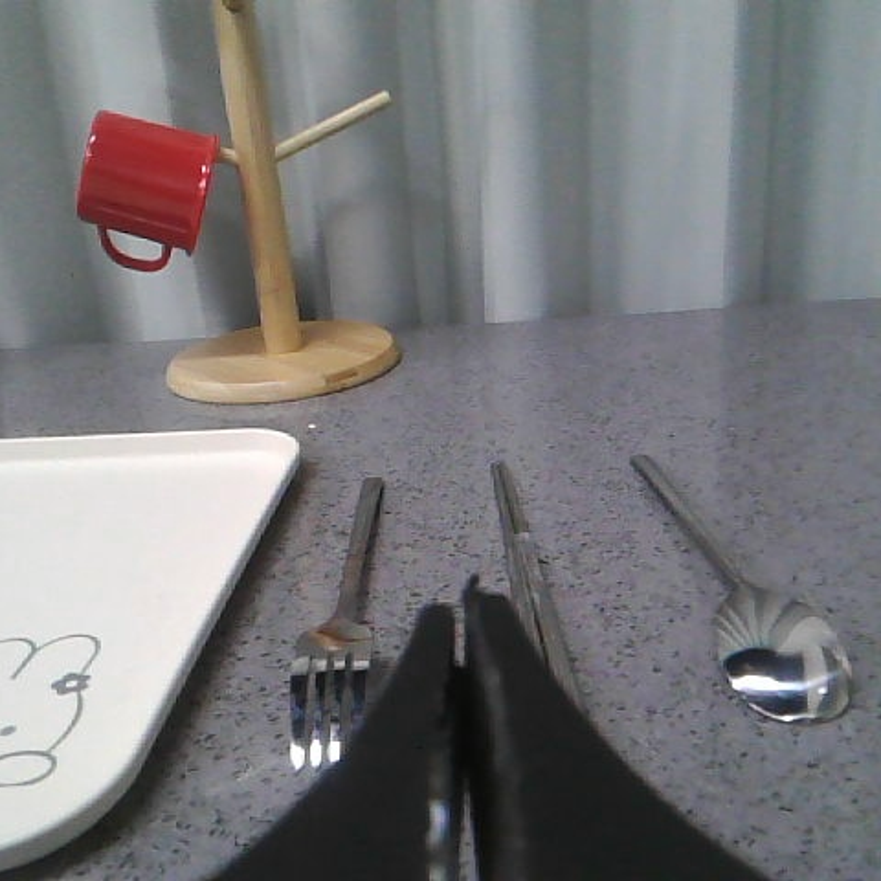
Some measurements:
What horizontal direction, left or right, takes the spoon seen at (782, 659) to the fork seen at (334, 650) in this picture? Left.
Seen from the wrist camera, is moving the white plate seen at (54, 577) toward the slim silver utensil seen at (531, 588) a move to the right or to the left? Right.
